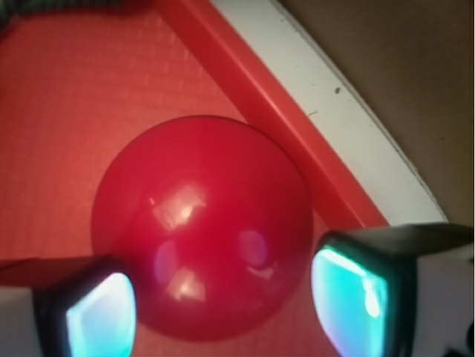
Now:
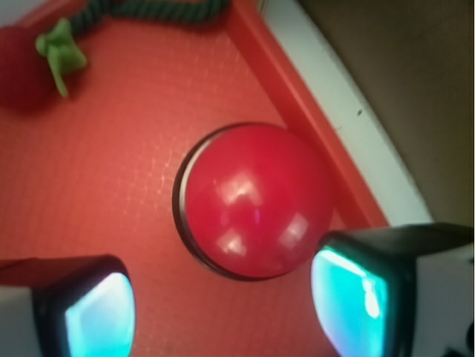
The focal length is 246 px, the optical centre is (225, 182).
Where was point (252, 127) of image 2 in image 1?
[181, 121]
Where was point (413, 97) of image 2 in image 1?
[403, 58]
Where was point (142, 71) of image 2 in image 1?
[55, 70]
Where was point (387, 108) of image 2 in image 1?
[370, 80]
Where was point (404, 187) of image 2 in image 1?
[405, 178]
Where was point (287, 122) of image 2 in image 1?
[243, 112]
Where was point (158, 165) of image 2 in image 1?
[80, 188]
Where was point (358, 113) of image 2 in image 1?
[336, 91]
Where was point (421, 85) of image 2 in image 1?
[412, 40]
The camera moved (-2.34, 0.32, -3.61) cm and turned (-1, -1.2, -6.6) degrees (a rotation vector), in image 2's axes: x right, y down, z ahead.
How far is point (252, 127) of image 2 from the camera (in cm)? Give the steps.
Match in image 1: (181, 121)
Lens distortion: small
With the camera's turn undone = (181, 121) rotated by (1, 1.2, 6.6) degrees = (194, 112)
Shift in x = 194 - 252 = -58 px
Pixels from centre = 194 - 225 = -31 px
Depth = (focal length * move right - pixels from centre * move ahead) / shift = (246 * (-2.34) - (-31) * (-3.61)) / (-58) = (-575.64 - 111.91) / (-58) = -687.55 / (-58) = 11.9 cm
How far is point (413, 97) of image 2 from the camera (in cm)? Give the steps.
Match in image 1: (403, 58)
Lens distortion: too large to triangulate
Estimated depth ~ 13.1 cm
